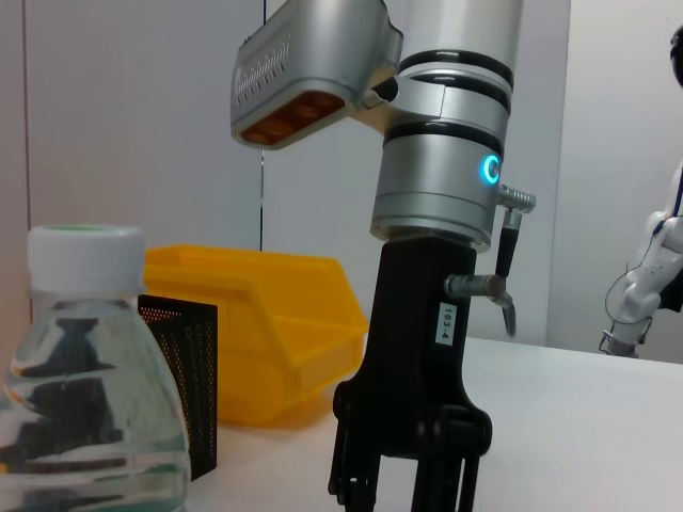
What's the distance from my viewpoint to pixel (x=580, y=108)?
243.2 centimetres
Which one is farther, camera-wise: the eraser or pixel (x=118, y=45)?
eraser not visible
